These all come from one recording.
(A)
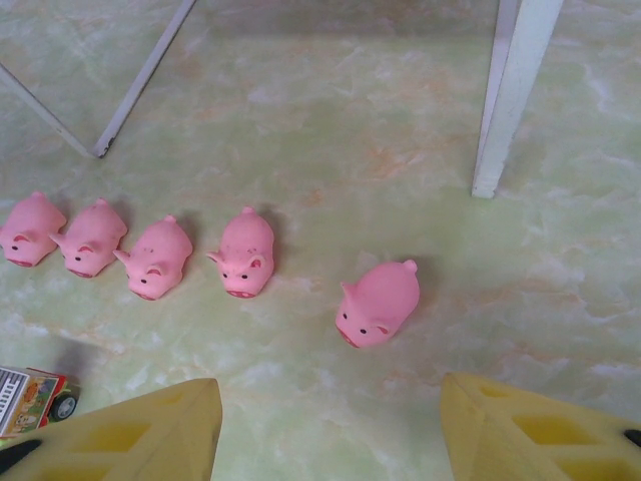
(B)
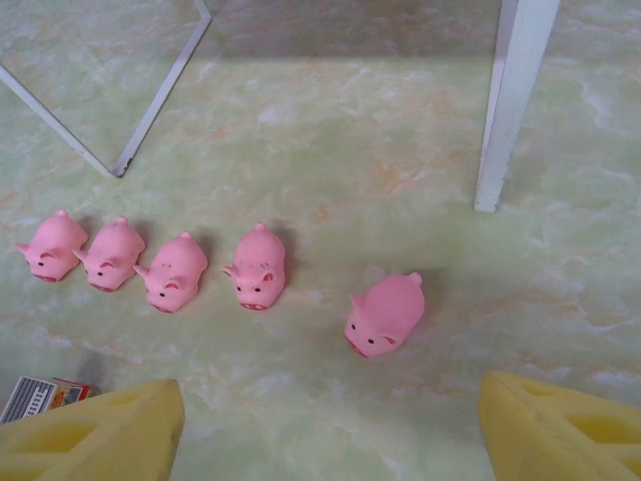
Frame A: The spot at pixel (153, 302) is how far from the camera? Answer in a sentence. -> The spot at pixel (153, 302) has a depth from the camera of 23.8 cm.
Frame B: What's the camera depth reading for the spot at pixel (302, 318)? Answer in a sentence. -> In camera coordinates, the spot at pixel (302, 318) has a depth of 23.0 cm.
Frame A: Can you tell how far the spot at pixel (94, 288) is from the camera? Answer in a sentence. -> As far as I can tell, the spot at pixel (94, 288) is 25.0 cm from the camera.
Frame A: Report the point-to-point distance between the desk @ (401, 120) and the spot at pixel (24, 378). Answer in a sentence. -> The desk @ (401, 120) and the spot at pixel (24, 378) are 26.0 cm apart.
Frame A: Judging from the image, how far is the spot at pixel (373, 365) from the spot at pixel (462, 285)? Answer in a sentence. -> A string stretched from the spot at pixel (373, 365) to the spot at pixel (462, 285) would measure 6.4 cm.
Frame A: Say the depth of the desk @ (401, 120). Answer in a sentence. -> As far as I can tell, the desk @ (401, 120) is 26.3 cm from the camera.
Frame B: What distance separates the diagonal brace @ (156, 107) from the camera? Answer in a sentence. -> The picture puts the diagonal brace @ (156, 107) at a depth of 34.6 cm.
